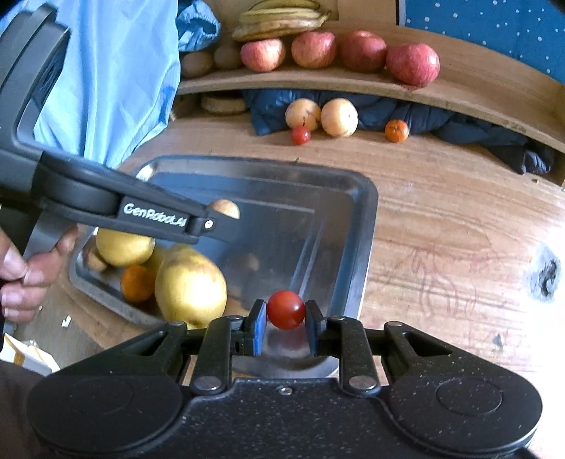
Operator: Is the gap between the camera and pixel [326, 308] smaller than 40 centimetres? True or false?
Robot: True
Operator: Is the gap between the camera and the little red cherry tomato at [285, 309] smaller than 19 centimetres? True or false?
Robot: True
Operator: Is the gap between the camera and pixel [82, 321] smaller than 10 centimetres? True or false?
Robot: False
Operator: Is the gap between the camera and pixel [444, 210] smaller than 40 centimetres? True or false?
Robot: True
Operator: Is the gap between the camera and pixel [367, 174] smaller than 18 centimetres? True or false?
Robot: False
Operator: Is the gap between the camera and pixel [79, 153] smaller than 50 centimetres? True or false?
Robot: True
